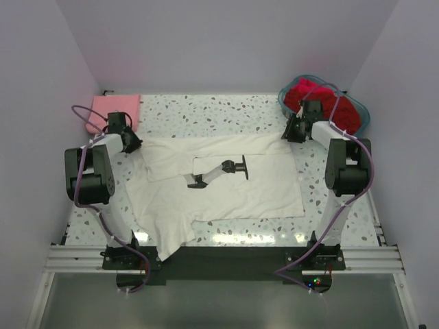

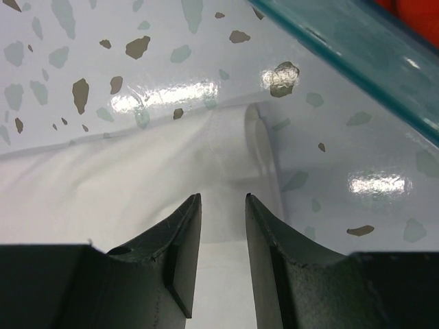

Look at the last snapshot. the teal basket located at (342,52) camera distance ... 5.9 cm
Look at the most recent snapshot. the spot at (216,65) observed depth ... 15.3 cm
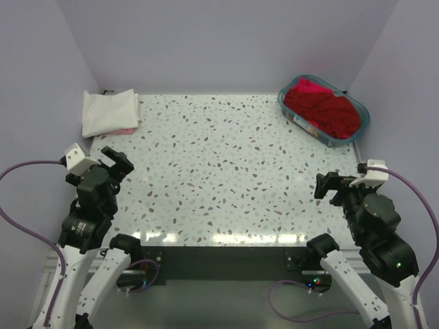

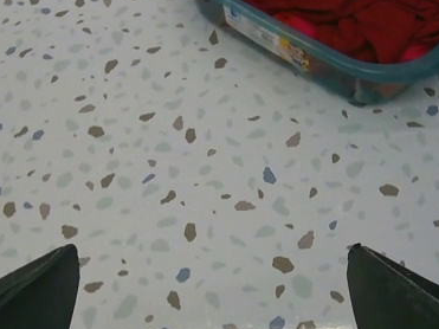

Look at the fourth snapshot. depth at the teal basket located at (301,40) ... 49.5 cm
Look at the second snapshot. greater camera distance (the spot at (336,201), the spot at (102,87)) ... the spot at (102,87)
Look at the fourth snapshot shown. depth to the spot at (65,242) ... 47.5 cm
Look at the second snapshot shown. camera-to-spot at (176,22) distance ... 15.3 cm
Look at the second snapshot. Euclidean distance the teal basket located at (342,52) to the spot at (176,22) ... 12.3 cm
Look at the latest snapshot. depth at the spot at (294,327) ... 41.1 cm
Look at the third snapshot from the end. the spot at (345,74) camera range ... 6.1 cm
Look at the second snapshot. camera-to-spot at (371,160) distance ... 14.1 cm
